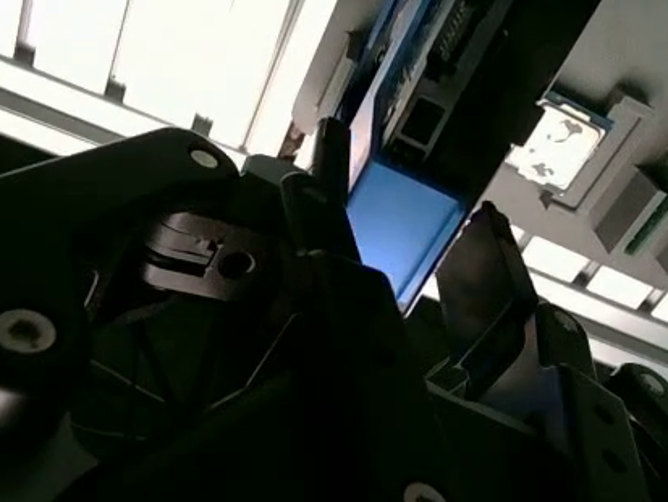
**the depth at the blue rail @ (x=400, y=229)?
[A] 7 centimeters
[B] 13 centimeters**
[B] 13 centimeters

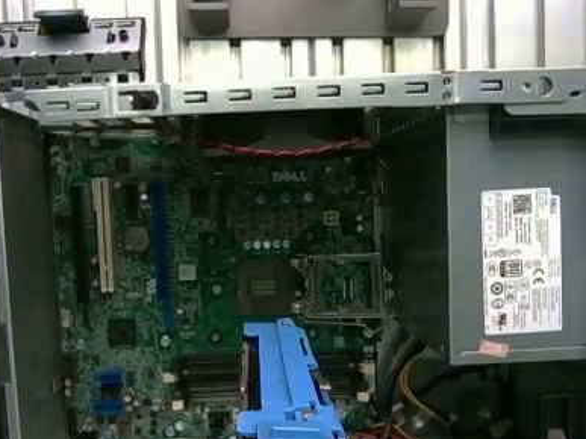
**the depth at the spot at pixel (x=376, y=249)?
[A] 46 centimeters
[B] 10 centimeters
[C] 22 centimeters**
[A] 46 centimeters

